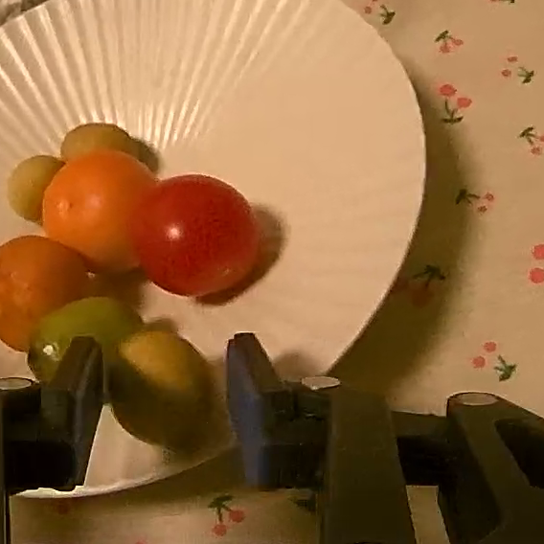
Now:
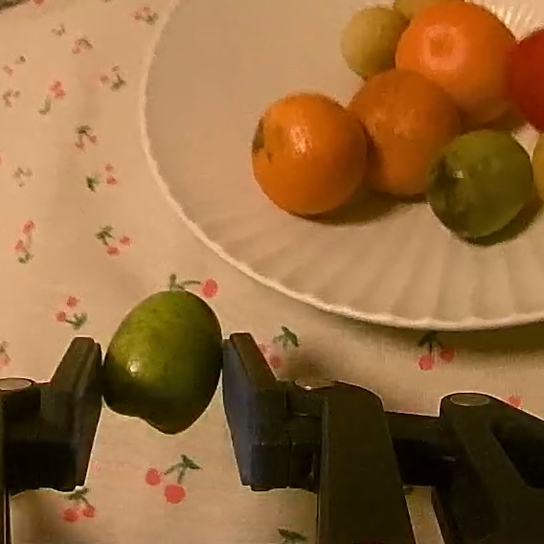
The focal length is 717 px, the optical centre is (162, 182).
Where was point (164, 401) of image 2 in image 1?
moved
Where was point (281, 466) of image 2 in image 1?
on the gripper
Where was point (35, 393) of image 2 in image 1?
on the gripper
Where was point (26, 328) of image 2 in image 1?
out of view
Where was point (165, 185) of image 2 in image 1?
out of view
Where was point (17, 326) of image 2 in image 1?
out of view
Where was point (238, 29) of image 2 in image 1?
out of view
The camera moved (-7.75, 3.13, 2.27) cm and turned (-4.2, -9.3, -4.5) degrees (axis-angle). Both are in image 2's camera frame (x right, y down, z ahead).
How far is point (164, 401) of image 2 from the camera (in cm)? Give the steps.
Same point in image 1: it moved, so can't triangulate
Depth by eye ≈ 12.8 cm
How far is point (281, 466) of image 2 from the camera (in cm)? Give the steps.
Same point in image 1: it moves with the camera, so can't triangulate
Depth by eye ≈ 9.2 cm
